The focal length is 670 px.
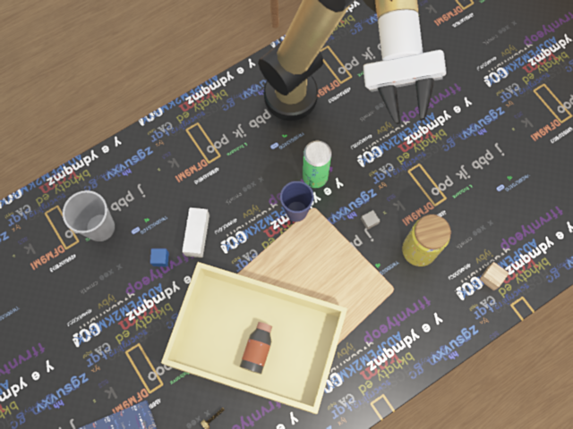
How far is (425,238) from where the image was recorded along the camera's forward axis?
124.2 centimetres

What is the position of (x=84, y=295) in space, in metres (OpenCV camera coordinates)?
(-0.408, 0.164, 1.359)

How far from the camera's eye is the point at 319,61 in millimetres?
1332

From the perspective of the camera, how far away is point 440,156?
1.445 metres

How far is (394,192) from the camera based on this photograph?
1421mm

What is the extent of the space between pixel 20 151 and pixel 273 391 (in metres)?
1.454

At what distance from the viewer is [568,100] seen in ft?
4.865

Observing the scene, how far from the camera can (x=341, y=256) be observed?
137.9cm

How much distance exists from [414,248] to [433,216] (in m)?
0.072

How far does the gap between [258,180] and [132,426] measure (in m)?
0.550

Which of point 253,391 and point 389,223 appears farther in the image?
point 389,223

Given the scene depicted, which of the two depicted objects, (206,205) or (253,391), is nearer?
(253,391)

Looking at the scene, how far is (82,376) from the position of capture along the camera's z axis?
1.311 metres

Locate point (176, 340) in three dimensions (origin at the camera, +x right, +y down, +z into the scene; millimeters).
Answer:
(-208, 239, 1276)

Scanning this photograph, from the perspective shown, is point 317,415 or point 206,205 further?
point 206,205

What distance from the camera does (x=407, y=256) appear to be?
1349 mm

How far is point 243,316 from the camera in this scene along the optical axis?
134.0 cm

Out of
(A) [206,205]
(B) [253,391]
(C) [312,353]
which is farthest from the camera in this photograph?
(A) [206,205]

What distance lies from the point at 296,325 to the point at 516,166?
0.580m

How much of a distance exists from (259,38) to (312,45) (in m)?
1.337

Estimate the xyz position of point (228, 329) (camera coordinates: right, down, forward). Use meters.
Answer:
(-0.114, 0.228, 1.333)

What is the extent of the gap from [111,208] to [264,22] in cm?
127.7

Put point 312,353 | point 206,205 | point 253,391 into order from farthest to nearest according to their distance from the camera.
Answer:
point 206,205 > point 312,353 > point 253,391
